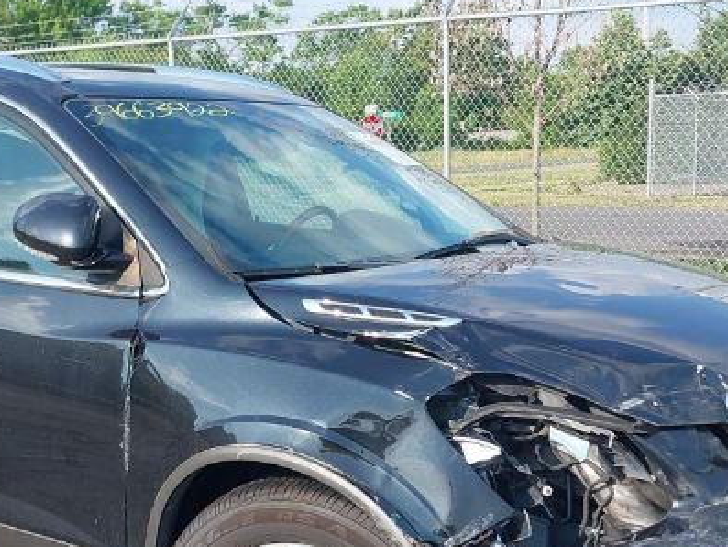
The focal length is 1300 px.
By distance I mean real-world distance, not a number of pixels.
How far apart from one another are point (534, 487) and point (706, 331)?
0.70 m

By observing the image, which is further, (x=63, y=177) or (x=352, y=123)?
(x=352, y=123)

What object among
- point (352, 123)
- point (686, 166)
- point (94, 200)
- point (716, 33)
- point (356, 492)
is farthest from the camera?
point (686, 166)

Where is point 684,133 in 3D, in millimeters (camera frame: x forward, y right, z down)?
(17960, 4247, -1849)

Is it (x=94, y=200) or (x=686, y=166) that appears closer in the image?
(x=94, y=200)

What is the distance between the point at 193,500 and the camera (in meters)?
3.44

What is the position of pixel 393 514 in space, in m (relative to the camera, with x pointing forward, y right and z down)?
(2.95, 0.07, 0.55)

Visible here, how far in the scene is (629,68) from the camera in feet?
42.9

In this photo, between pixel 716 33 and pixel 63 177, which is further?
pixel 716 33

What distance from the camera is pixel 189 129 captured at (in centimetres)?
420

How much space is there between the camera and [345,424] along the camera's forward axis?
3.07 m

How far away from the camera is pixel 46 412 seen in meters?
3.65

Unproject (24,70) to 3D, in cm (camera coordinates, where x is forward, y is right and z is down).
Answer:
(420, -110, -66)

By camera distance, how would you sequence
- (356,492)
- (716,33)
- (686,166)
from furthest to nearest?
1. (686,166)
2. (716,33)
3. (356,492)

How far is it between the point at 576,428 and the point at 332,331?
2.12 ft

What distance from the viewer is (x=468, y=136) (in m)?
12.1

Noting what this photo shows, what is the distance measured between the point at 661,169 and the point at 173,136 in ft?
48.2

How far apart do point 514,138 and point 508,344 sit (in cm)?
994

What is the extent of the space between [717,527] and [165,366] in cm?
143

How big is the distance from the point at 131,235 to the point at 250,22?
17449 millimetres

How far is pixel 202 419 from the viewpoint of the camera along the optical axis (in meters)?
3.31

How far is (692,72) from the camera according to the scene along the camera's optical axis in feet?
41.8

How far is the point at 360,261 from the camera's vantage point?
3.90 meters
